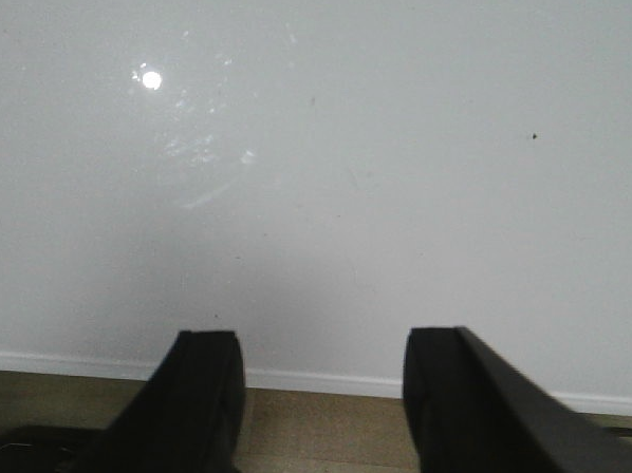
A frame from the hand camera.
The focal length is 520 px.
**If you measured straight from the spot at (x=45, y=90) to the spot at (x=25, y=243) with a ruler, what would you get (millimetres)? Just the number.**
100

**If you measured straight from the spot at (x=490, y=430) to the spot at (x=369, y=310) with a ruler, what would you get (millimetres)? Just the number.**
229

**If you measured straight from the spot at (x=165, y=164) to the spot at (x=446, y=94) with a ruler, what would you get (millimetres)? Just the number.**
193

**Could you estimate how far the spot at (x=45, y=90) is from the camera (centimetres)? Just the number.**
33.1

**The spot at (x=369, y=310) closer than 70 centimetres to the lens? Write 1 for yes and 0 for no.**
1

